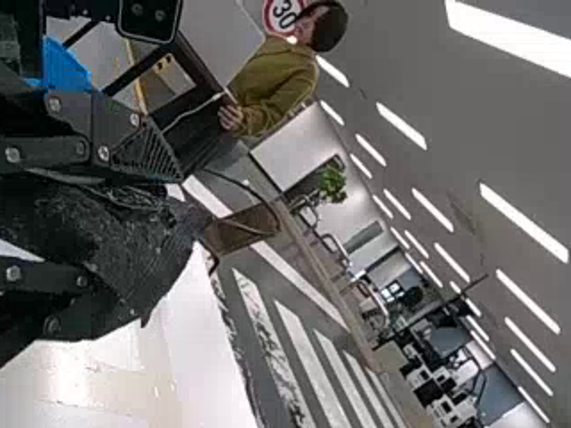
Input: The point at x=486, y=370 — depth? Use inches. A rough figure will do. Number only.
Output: 323
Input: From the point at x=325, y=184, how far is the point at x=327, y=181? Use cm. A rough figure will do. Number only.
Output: 8
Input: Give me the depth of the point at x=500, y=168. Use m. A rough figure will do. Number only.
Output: 4.03
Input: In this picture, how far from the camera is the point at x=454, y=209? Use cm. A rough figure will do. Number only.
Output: 613
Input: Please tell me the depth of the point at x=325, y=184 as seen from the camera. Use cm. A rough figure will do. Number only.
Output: 755
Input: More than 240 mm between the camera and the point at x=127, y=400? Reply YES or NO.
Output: YES
